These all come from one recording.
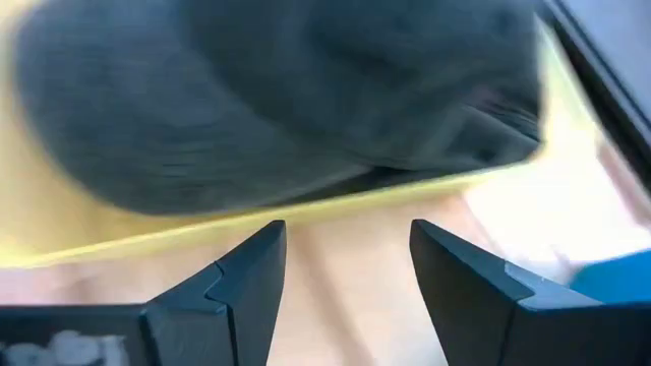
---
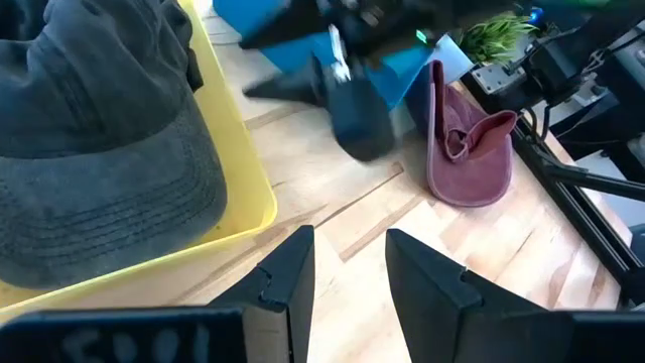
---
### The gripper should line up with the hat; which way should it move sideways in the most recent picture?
right

